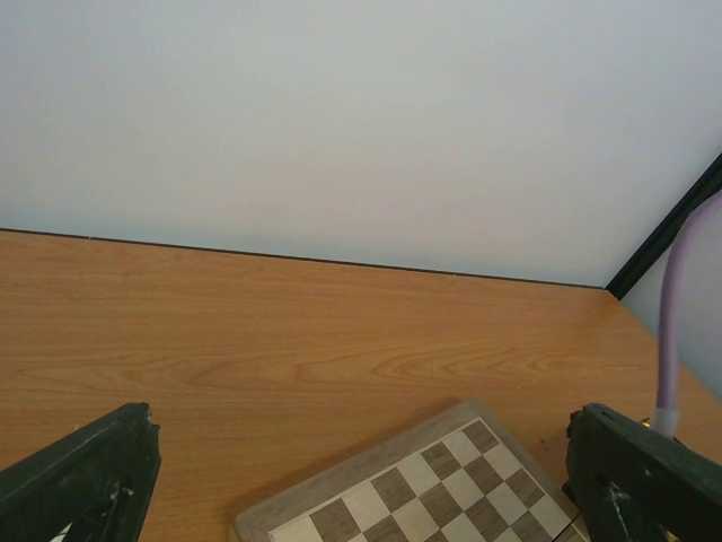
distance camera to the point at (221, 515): 13.0 inches.
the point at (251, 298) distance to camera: 20.8 inches.
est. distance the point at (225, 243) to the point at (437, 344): 12.4 inches.
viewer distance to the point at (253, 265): 22.6 inches.
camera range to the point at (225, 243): 23.6 inches.
